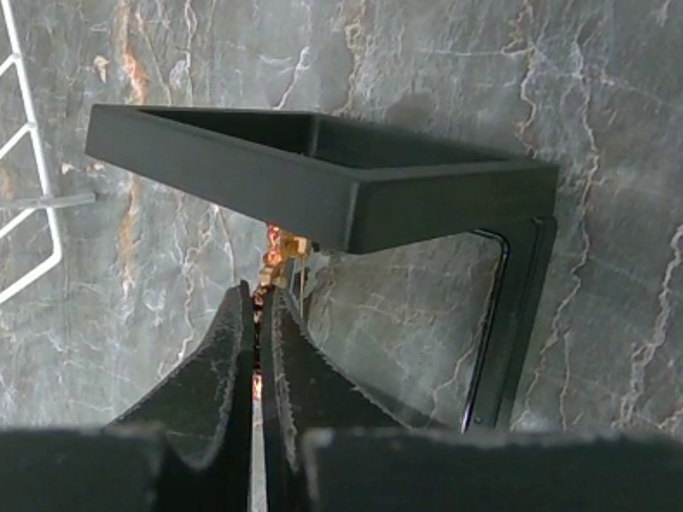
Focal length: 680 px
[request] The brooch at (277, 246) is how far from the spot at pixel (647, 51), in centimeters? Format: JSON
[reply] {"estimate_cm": 8.4}
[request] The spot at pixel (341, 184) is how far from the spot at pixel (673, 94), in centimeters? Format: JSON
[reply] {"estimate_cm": 7.8}
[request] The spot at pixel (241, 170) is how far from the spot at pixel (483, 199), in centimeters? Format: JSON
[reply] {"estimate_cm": 4.1}
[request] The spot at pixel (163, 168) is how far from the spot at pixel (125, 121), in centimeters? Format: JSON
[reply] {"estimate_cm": 1.4}
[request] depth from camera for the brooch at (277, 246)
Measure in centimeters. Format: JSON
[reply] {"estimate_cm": 15.3}
